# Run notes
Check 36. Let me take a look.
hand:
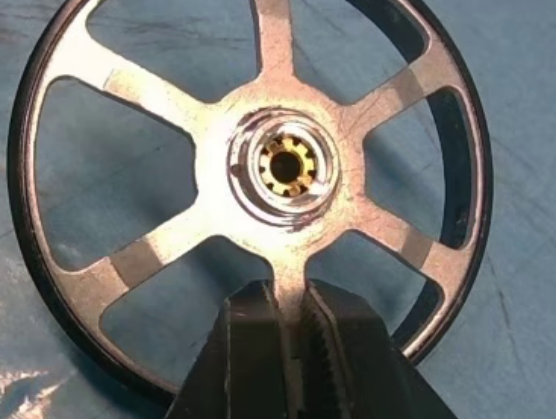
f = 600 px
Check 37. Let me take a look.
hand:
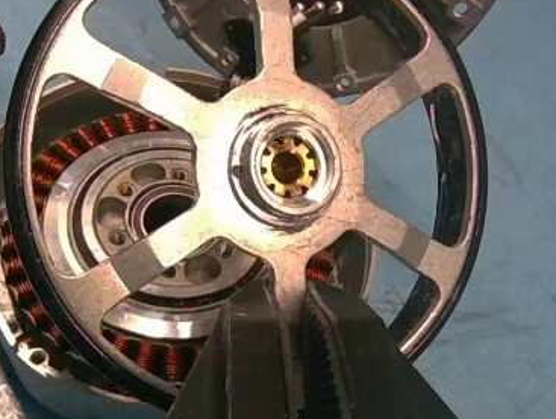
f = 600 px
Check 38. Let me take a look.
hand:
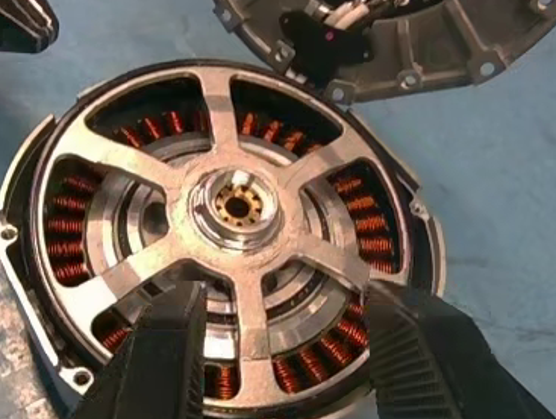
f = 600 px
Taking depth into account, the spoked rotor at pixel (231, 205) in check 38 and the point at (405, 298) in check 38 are 4.5 cm apart.
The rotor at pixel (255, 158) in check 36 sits 9.7 cm from the camera.
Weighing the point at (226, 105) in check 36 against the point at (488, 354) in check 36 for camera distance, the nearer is the point at (226, 105) in check 36.
